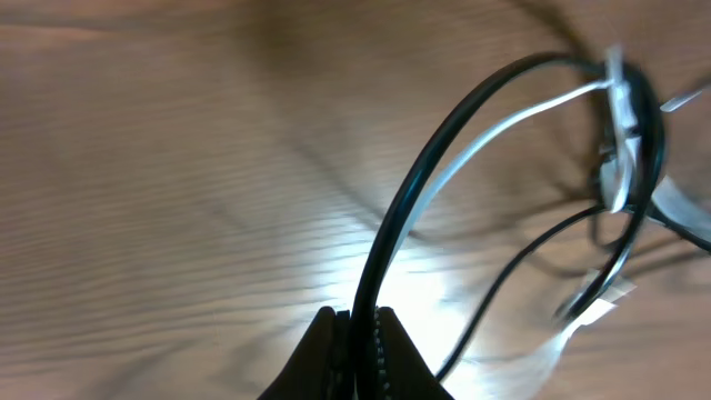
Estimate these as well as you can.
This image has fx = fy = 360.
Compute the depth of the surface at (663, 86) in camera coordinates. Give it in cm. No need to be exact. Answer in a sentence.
The estimated depth of the surface at (663, 86) from the camera is 21cm.
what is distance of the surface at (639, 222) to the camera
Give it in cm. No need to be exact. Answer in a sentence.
Measured from the camera, the surface at (639, 222) is 23cm away.
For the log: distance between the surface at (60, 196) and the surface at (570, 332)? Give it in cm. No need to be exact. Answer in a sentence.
From the surface at (60, 196) to the surface at (570, 332) it is 33cm.
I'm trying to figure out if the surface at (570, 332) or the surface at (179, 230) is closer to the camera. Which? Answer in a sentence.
Comparing how far the surface at (570, 332) and the surface at (179, 230) are from the camera, the nearer is the surface at (179, 230).
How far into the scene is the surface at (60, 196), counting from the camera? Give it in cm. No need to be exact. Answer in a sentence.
From where the picture was taken, the surface at (60, 196) is about 20cm away.
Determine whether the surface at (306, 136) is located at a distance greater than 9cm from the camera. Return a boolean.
True
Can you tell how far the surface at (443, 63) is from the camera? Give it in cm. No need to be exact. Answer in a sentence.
The estimated depth of the surface at (443, 63) from the camera is 20cm.
